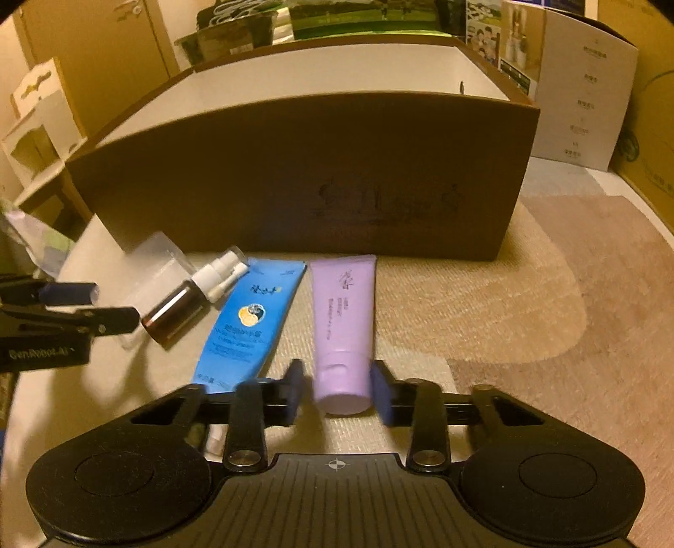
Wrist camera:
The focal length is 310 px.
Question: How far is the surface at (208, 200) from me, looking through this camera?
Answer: Roughly 7.8 in.

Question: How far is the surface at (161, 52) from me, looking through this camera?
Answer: Roughly 44.4 in.

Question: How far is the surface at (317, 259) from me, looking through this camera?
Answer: Roughly 8.8 in.

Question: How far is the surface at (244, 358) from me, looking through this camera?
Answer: Roughly 6.8 in.

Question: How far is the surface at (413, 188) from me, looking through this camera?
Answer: Roughly 6.7 in.

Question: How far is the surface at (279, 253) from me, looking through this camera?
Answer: Roughly 9.2 in.

